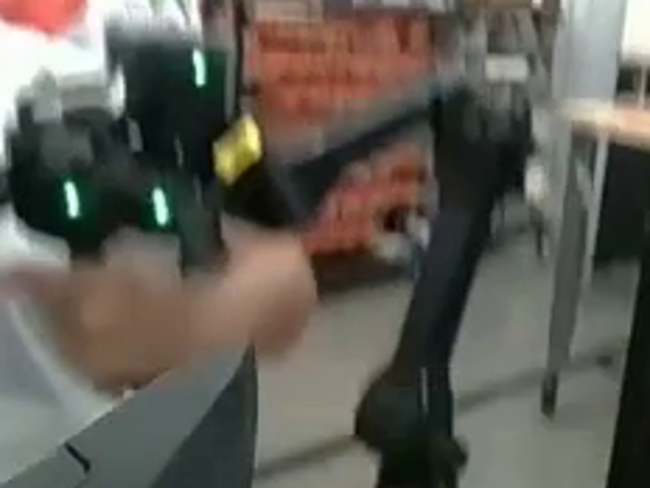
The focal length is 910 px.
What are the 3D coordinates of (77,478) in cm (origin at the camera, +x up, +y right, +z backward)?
(-1.8, -1.8, -7.1)

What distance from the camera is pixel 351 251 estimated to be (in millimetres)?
3975

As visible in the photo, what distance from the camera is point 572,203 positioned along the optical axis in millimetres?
3002

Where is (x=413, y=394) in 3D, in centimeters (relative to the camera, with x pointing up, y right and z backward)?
(-12.7, 7.7, -77.1)

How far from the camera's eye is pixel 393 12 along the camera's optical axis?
3.709m

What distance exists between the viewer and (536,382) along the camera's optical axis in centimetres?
318.3

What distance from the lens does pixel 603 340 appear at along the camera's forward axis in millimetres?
3442

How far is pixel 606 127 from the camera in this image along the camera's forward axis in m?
2.620

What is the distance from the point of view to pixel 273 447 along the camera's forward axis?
2.728 metres

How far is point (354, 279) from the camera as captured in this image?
13.248ft

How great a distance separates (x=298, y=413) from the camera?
294.3cm

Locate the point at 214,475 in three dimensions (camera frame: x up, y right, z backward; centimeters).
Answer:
(-2.1, -1.0, -8.6)
